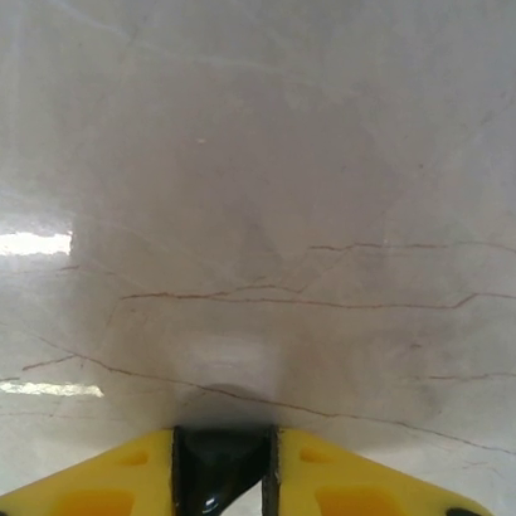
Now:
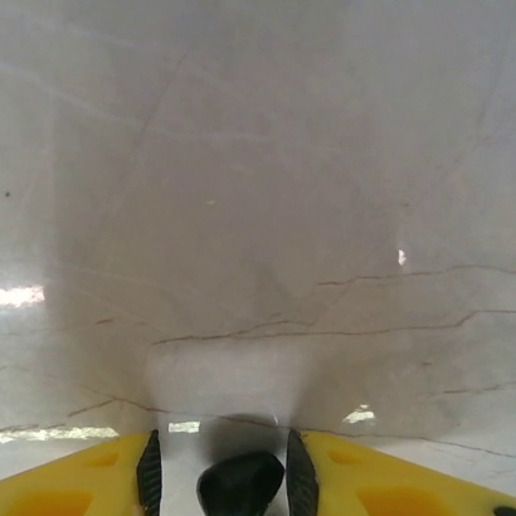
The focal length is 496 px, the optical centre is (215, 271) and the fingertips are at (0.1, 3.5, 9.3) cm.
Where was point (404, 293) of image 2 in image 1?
[403, 267]
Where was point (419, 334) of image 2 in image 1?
[413, 312]
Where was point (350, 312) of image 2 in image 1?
[343, 282]
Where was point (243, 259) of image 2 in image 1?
[232, 211]
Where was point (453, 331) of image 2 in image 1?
[449, 313]
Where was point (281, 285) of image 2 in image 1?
[271, 244]
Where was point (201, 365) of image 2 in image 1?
[175, 326]
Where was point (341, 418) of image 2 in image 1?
[319, 395]
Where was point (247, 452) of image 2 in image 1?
[218, 426]
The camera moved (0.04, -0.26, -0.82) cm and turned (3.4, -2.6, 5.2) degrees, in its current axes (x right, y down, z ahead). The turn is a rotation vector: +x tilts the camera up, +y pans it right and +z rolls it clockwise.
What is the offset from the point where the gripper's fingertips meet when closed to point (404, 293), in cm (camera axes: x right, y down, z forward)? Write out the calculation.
Match in image 1: (403, 267)
Lens distortion: small
Without the rotation = (403, 267) rotated by (-3.4, 2.6, -5.2) degrees = (429, 278)
Parallax in x = 429 − 404 = 25 px
Pixels from centre = 429 − 215 = 214 px
Depth = (focal length × move right − pixels from centre × move ahead) ÷ parallax = (496 × 0.04 − 214 × (-0.82)) ÷ 25 = (19.84 − (-175.48)) ÷ 25 = 195.32 ÷ 25 = 7.8 cm
Right of the camera = (x − centre x) × depth ÷ focal length = (404 − 215) × 7.8 ÷ 496 = 3.0 cm
Down from the camera = (y − centre y) × depth ÷ focal length = (293 − 271) × 7.8 ÷ 496 = 0.3 cm
Offset = (right, down, depth) − fingertips = (3.0, 0.3, 7.8) − (0.1, 3.5, 9.3) = (2.9, -3.2, -1.5) cm
If I closed now, would that point be between the fingertips? no
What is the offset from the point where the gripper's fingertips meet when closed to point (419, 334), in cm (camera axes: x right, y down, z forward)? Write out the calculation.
Match in image 1: (413, 312)
Lens distortion: small
Without the rotation = (413, 312) rotated by (-3.4, 2.6, -5.2) degrees = (445, 323)
Parallax in x = 445 − 419 = 26 px
Pixels from centre = 445 − 215 = 230 px
Depth = (focal length × move right − pixels from centre × move ahead) ÷ parallax = (496 × 0.04 − 230 × (-0.82)) ÷ 26 = (19.84 − (-188.6)) ÷ 26 = 208.44 ÷ 26 = 8.0 cm
Right of the camera = (x − centre x) × depth ÷ focal length = (419 − 215) × 8.0 ÷ 496 = 3.3 cm
Down from the camera = (y − centre y) × depth ÷ focal length = (334 − 271) × 8.0 ÷ 496 = 1.0 cm
Offset = (right, down, depth) − fingertips = (3.3, 1.0, 8.0) − (0.1, 3.5, 9.3) = (3.2, -2.5, -1.3) cm
If I closed now, would that point be between the fingertips? no
